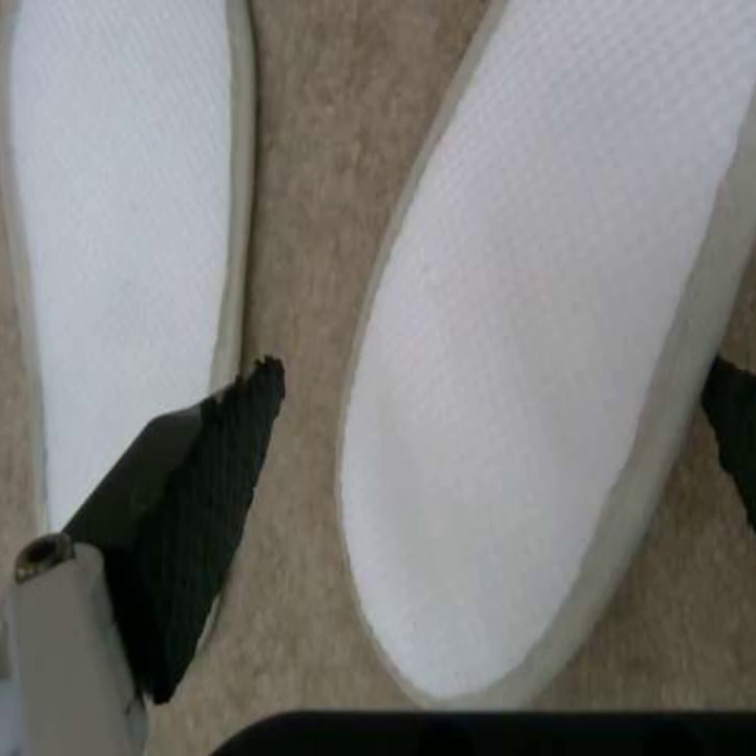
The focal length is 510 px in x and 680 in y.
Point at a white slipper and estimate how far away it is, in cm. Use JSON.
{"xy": [127, 106], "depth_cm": 20.8}
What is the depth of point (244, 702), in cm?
21.1
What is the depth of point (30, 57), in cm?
21.8
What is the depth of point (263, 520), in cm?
21.1
